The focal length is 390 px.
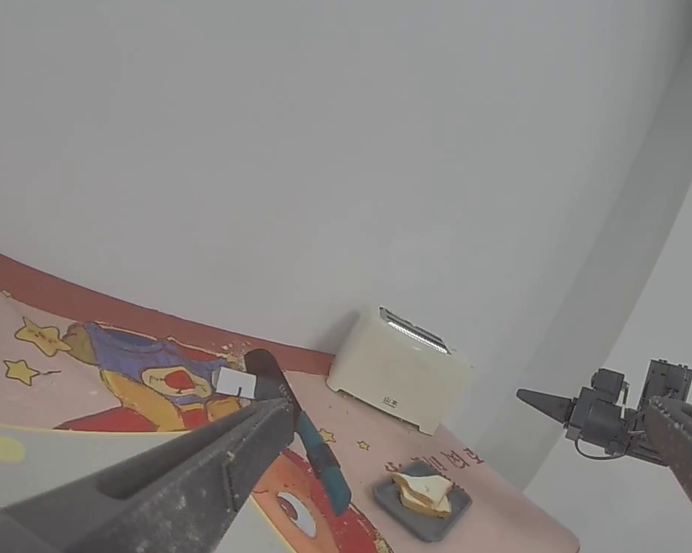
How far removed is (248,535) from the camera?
0.340 metres

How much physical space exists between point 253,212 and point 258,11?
11.94 inches

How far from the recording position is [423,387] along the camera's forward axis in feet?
2.357

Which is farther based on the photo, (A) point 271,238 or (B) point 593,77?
(B) point 593,77

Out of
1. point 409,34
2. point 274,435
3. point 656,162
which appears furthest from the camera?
point 656,162

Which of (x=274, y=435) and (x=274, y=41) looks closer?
(x=274, y=435)

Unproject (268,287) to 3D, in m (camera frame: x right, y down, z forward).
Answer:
(-0.138, 0.020, 0.706)

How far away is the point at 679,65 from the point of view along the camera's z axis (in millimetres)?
1102

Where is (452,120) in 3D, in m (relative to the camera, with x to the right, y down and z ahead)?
(0.208, -0.319, 0.724)

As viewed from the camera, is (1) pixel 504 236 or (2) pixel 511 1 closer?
(2) pixel 511 1

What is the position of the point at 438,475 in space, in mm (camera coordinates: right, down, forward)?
(133, 325, 586)

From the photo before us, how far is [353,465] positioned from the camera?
528 millimetres

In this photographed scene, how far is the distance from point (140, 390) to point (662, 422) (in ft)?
1.638

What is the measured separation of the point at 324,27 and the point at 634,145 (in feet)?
4.367

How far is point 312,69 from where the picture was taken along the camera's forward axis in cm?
55.7

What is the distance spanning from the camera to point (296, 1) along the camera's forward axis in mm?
492

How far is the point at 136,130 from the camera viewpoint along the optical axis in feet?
1.606

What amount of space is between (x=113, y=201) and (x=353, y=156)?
0.386 m

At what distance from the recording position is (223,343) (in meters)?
0.656

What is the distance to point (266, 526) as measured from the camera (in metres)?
0.361

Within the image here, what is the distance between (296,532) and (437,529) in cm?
19.7

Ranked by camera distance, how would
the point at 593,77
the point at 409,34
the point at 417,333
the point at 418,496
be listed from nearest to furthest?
the point at 418,496, the point at 409,34, the point at 417,333, the point at 593,77

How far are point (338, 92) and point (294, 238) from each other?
259 millimetres
